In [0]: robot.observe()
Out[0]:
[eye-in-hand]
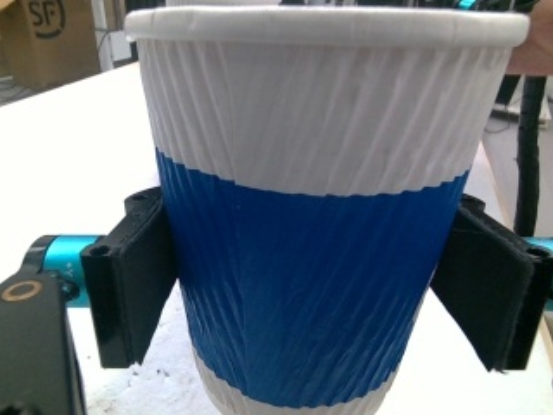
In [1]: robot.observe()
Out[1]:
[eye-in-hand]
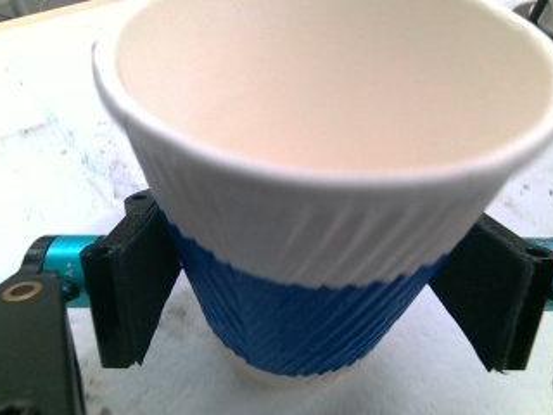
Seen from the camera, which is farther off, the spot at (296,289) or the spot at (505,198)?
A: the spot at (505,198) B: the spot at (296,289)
A: the spot at (505,198)
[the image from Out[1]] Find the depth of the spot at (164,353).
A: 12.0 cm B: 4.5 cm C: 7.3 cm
A: 12.0 cm
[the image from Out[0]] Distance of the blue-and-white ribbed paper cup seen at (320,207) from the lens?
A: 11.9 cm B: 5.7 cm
B: 5.7 cm
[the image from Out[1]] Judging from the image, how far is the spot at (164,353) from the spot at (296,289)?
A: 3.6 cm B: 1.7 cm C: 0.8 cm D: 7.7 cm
D: 7.7 cm
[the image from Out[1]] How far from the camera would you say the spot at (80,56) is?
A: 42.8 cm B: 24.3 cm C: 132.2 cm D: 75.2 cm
B: 24.3 cm
